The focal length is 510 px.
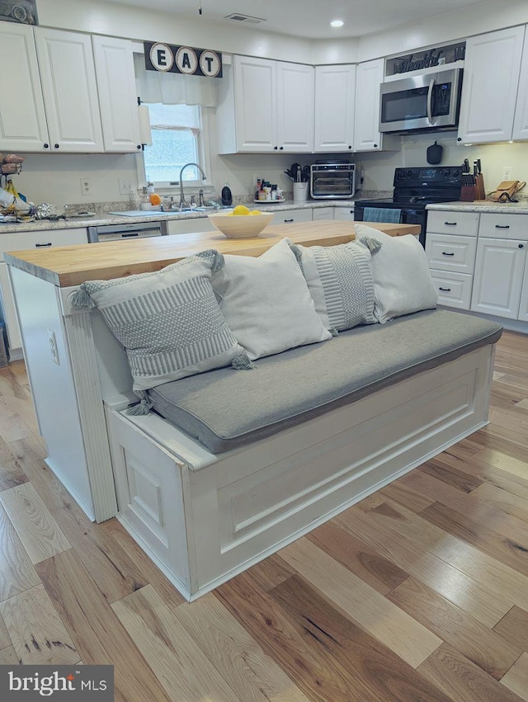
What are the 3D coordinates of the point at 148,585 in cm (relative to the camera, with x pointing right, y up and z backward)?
(-35, -72, -157)

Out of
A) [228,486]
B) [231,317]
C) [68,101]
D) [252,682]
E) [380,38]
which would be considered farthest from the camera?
[380,38]

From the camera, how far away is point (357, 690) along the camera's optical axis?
122 cm

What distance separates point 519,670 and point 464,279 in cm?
339

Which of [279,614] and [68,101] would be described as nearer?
[279,614]

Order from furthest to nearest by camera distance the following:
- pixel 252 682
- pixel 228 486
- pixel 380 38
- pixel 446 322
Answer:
pixel 380 38
pixel 446 322
pixel 228 486
pixel 252 682

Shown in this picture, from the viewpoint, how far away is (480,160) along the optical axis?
4.57 meters

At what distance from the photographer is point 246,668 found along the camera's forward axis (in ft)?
4.22

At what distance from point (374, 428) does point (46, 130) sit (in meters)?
3.31

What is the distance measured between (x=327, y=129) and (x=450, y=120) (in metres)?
1.31

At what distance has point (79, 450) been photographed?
1.82 meters

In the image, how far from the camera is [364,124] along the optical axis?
510 centimetres

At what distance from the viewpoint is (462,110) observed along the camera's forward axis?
4312mm

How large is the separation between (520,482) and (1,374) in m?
3.11

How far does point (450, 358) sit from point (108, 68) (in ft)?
11.4

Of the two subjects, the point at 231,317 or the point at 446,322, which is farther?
the point at 446,322

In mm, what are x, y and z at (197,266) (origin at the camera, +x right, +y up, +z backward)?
(-224, 284, -1715)

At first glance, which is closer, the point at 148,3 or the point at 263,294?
the point at 263,294

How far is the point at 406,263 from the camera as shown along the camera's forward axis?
2.35 meters

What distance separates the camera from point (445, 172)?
472 cm

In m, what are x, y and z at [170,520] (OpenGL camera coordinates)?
(-0.28, -0.50, -1.51)

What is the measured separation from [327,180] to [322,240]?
322 cm

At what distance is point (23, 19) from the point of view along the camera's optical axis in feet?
11.5
